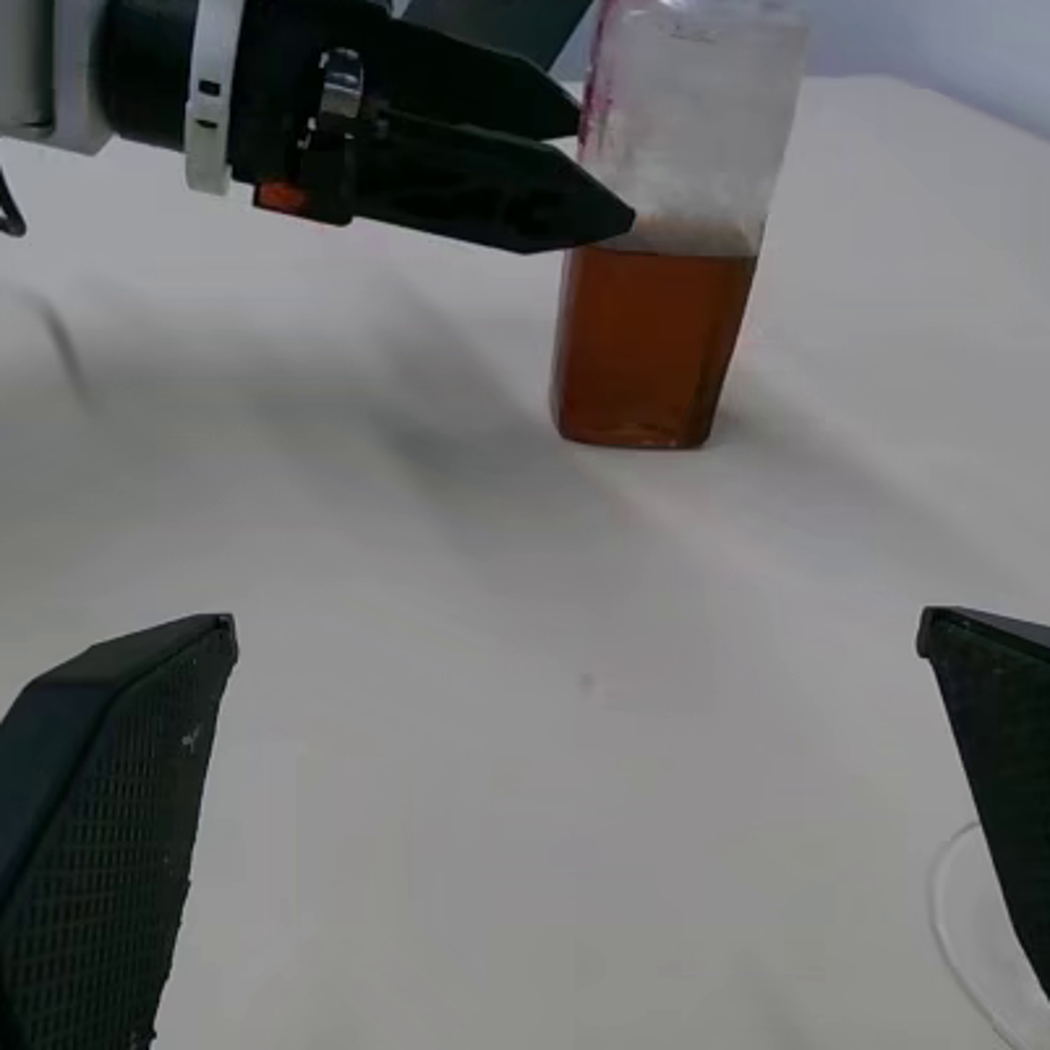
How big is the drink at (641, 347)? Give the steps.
Physical size ≈ 5.7 cm
Opposite edges: (557, 339), (728, 356)
Size in the image = √((728 - 557)² + (356 - 339)²) = 172 px
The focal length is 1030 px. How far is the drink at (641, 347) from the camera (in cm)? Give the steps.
Depth = focal length × physical size / size in the image = 1030 × 5.7 / 172 = 34.1 cm
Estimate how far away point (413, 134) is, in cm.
27.3
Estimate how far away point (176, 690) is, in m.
0.09
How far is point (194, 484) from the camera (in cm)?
32.0
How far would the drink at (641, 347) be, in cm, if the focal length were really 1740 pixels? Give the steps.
Depth = focal length × physical size / size in the image = 1740 × 5.7 / 172 = 57.7 cm
